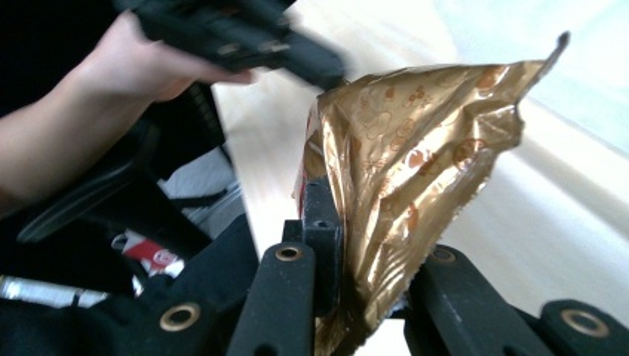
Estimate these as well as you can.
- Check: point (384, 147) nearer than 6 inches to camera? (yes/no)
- yes
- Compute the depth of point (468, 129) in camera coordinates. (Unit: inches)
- It's 2.4 inches away.
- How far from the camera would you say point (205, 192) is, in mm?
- Maybe 1456 millimetres.
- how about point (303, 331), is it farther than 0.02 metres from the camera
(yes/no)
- yes
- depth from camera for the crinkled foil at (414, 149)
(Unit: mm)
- 68 millimetres or so.
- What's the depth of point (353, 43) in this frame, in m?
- Estimated at 0.328 metres.
